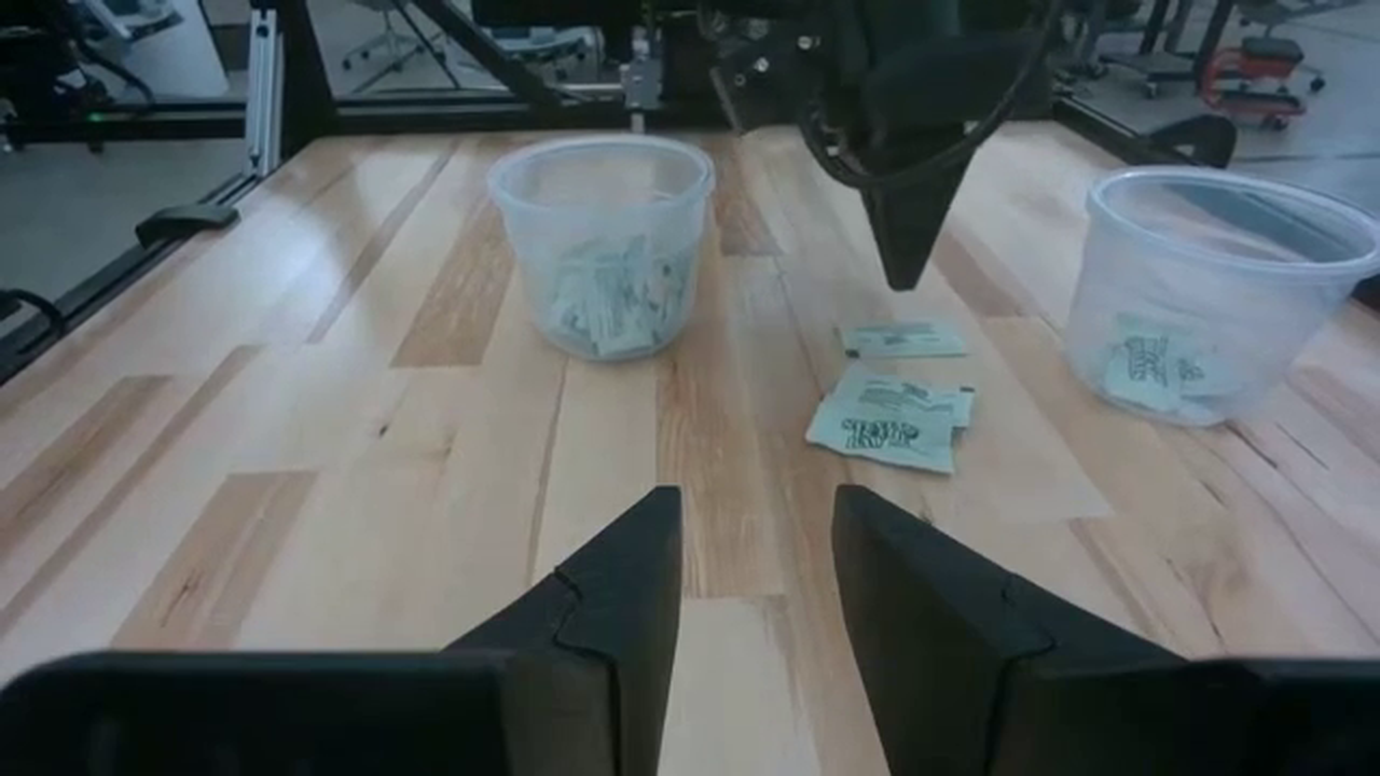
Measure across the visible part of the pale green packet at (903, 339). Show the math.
Real size ≈ 6.3 cm
Endpoints: (842, 339), (960, 339)
Size in the image = 960 − 842 = 118 px
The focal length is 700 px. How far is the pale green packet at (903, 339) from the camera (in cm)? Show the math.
Distance = focal length × real size / size in the image = 700 × 6.3 / 118 = 37.4 cm
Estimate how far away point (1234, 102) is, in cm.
356.1
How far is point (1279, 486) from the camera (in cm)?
28.0
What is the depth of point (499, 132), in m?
0.682
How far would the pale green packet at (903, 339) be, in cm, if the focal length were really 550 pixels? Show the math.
Distance = focal length × real size / size in the image = 550 × 6.3 / 118 = 29.4 cm
